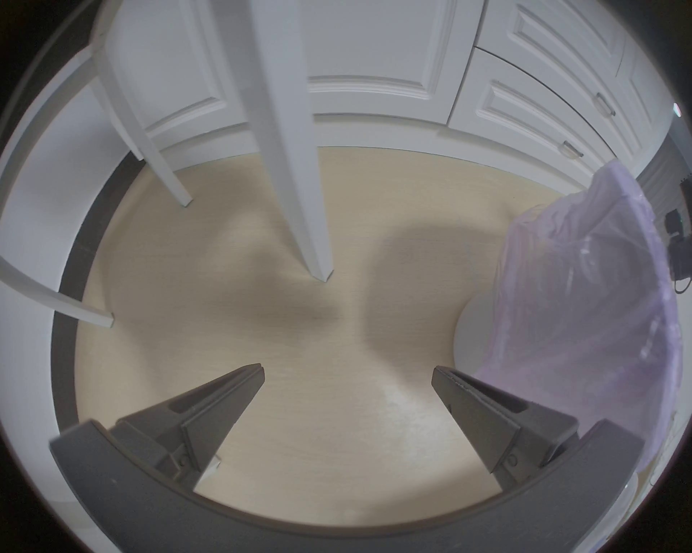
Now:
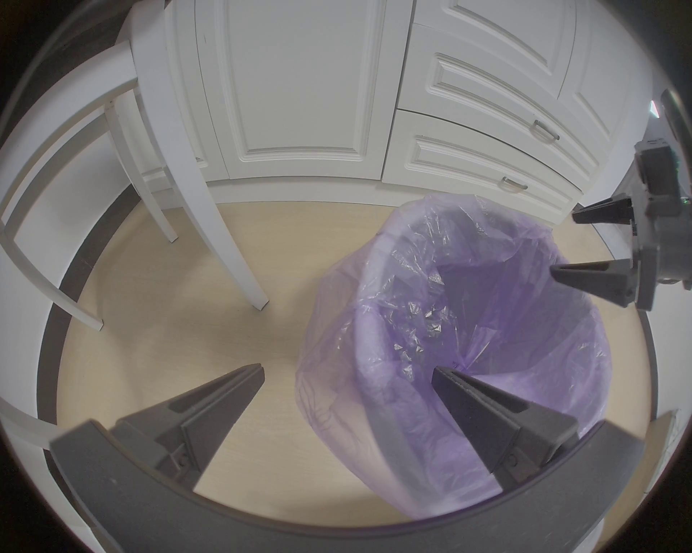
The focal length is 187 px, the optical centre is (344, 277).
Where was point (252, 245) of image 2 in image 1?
hidden
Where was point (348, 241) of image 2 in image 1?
[415, 194]
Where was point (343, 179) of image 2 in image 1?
[402, 120]
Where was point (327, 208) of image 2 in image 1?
[380, 154]
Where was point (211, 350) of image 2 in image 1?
[262, 340]
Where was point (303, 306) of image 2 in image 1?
[379, 274]
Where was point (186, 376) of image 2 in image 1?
hidden
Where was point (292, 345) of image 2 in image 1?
[373, 324]
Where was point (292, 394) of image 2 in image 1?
[379, 385]
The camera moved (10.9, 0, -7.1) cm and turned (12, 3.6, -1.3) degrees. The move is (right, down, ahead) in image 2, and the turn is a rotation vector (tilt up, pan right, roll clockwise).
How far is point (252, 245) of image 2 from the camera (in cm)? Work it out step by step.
Match in image 1: hidden, so can't triangulate
Depth by eye ≈ 41.2 cm
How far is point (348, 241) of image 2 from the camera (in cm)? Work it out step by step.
Match in image 1: (415, 194)
Lens distortion: too large to triangulate
Depth by eye ≈ 43.5 cm
